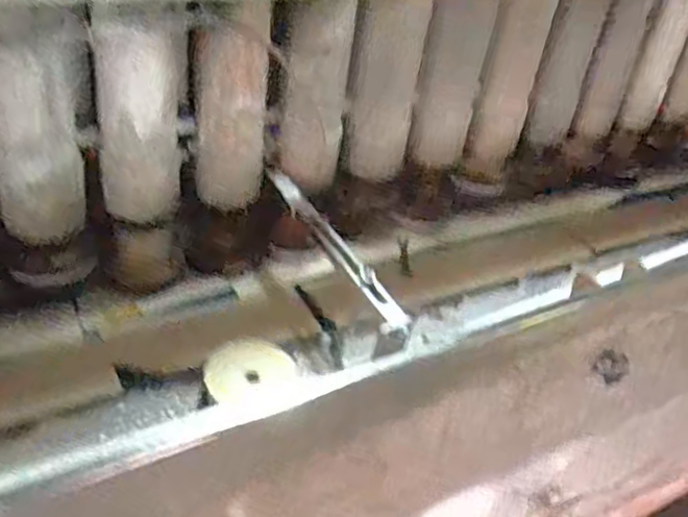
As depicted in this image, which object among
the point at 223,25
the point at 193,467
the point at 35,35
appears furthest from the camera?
the point at 223,25

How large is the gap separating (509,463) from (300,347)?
0.332m

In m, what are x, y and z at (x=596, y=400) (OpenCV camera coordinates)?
(0.355, 0.200, 0.971)

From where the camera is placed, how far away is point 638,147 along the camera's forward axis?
148.9cm

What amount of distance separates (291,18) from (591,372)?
61.2cm

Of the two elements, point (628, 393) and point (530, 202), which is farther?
point (530, 202)

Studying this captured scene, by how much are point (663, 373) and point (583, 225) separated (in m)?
0.355

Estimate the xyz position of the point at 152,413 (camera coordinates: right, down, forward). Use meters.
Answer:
(-0.240, 0.194, 0.867)

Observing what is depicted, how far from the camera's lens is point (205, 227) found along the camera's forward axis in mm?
1044

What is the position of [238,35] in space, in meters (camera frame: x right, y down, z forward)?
(-0.132, -0.277, 0.859)

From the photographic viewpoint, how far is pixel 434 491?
2.813 feet

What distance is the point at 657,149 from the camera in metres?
1.530

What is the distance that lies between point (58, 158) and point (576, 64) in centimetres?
91.3

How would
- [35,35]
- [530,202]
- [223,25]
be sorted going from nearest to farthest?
1. [35,35]
2. [223,25]
3. [530,202]

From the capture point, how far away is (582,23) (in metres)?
1.206

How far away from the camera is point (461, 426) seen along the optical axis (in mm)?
819

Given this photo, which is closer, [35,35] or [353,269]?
[35,35]

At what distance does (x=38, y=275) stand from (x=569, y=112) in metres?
0.985

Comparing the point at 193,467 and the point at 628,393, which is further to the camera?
the point at 628,393

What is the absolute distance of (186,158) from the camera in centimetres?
97.8

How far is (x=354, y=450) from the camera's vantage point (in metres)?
0.717

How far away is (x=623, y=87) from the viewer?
1.373 m

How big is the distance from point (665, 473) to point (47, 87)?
1.204m
